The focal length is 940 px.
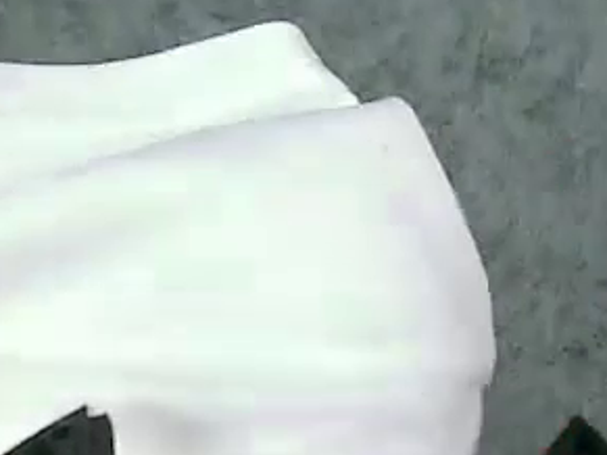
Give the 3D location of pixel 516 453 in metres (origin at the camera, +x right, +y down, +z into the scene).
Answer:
(0.047, 0.050, 0.215)

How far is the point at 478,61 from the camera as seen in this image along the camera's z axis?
0.687 ft

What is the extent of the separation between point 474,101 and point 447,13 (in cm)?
1.9

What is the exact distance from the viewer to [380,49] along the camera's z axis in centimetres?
20.6

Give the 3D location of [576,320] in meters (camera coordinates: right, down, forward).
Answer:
(0.060, 0.021, 0.219)

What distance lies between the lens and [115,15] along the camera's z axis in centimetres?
18.7

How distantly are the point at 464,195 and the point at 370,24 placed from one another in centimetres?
4.1

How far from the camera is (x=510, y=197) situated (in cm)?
21.3

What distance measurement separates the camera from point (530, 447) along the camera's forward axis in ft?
0.71

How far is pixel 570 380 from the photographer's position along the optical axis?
0.718 feet

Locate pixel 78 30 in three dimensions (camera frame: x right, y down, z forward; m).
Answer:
(-0.044, -0.038, 0.184)

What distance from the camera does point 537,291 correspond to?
21.5cm

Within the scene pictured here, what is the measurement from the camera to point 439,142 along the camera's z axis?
208 mm

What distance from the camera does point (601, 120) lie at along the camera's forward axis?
0.717ft

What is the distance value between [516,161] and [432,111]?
2.1 centimetres

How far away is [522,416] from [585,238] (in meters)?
0.04
